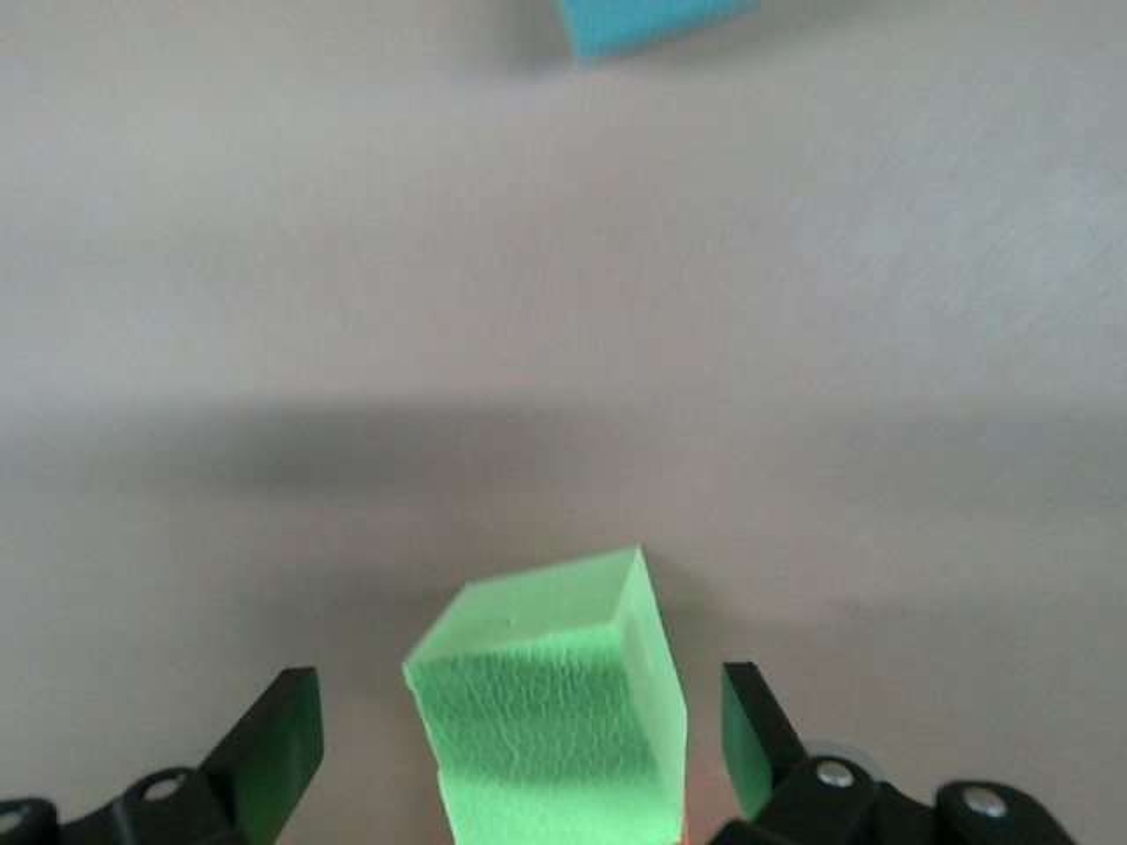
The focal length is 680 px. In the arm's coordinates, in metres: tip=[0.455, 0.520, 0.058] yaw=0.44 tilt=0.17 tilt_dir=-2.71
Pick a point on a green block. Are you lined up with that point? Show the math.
Green block: pixel (550, 706)
Spot straight below the gripper: (523, 673)
Error right in the picture ≈ 0.008 m
Error up in the picture ≈ -0.004 m
Picture right, in the arm's axes = (cos(yaw), sin(yaw)) = (cos(0.44), sin(0.44)) = (0.905, 0.426)
Picture up, in the arm's axes = (-sin(yaw), cos(yaw)) = (-0.426, 0.905)
Move = error right · picture right + error up · picture up = 0.008 · (0.905, 0.426) + (-0.004) · (-0.426, 0.905) = (0.009, 0.000) m
Goal = tip + move = (0.455, 0.520) + (0.009, 0.000) = (0.464, 0.520) m
Length of the move = √(0.009² + 0.000²) = 0.009 m
Lined up (within 0.02 m)? 0.009 < 0.02, so yes
